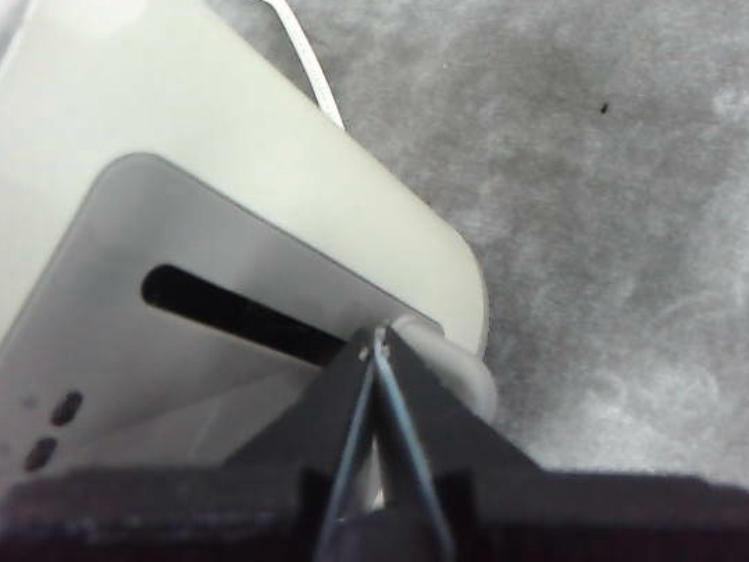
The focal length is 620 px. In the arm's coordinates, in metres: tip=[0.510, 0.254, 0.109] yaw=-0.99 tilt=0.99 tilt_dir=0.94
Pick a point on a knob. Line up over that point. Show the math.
Knob: pixel (460, 374)
Where the gripper would land: (508, 451)
Offset right in the picture ≈ 0.006 m, after correcting for the viewing angle (in raw pixels, the point is left of the landing spot)
Offset up in the picture ≈ 0.007 m
Picture right, in the arm's axes = (cos(yaw), sin(yaw)) = (cos(-0.99), sin(-0.99)) = (0.549, -0.836)
Picture up, in the arm's axes = (-sin(yaw), cos(yaw)) = (0.836, 0.549)
Move = offset right × picture right + offset up × picture up = 0.006 × (0.549, -0.836) + 0.007 × (0.836, 0.549) = (0.009, -0.001) m
New position = tip + move = (0.510, 0.254) + (0.009, -0.001) = (0.519, 0.253) m
Length of the move = √(0.009² + (-0.001)²) = 0.009 m
Lined up before the move (within 0.02 m)? 0.009 < 0.02, so yes
